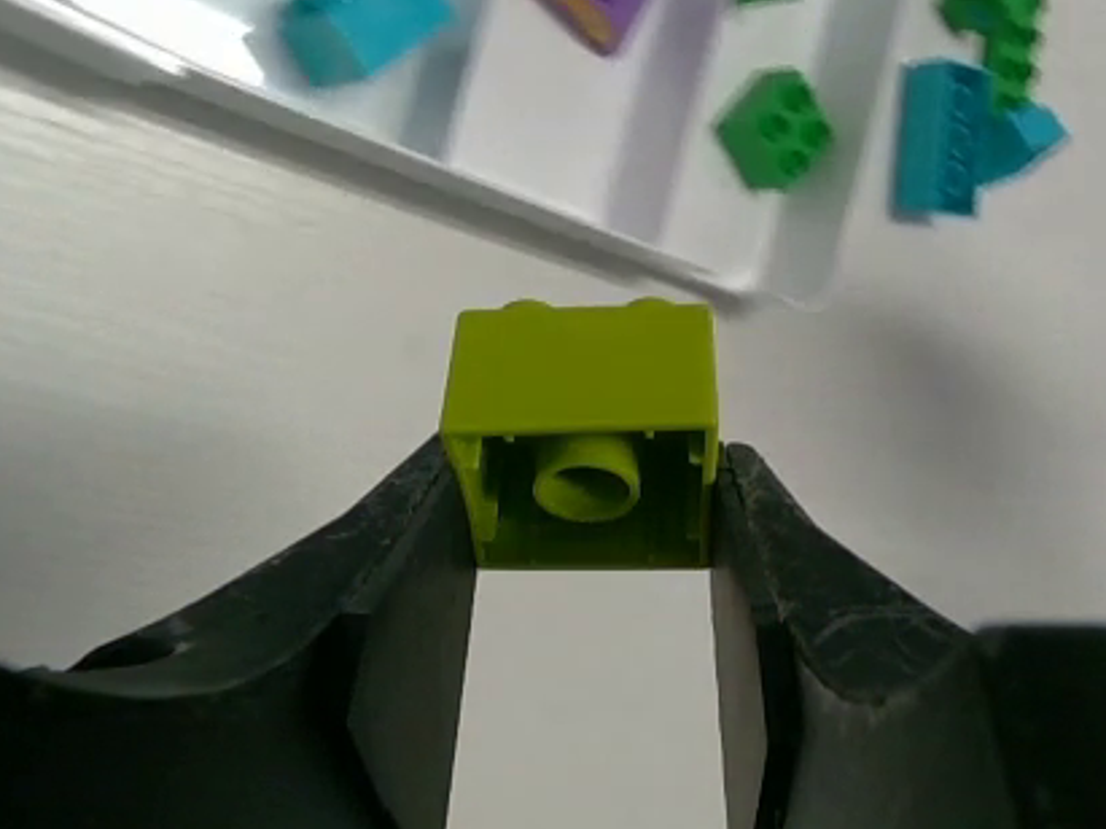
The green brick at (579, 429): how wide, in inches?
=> Probably around 1.3 inches.
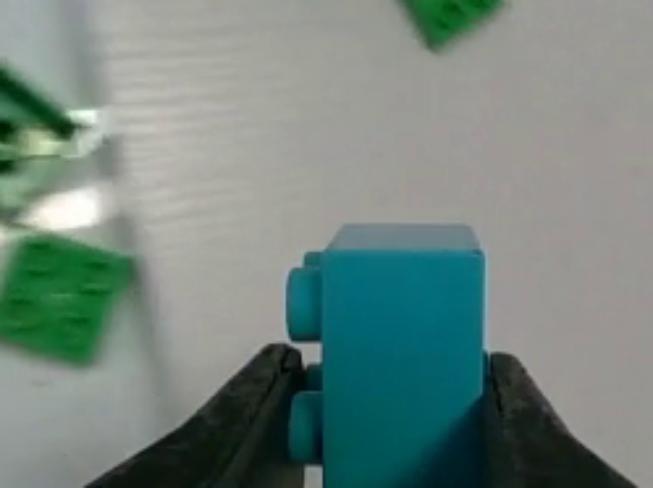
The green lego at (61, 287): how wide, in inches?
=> Probably around 1.2 inches.
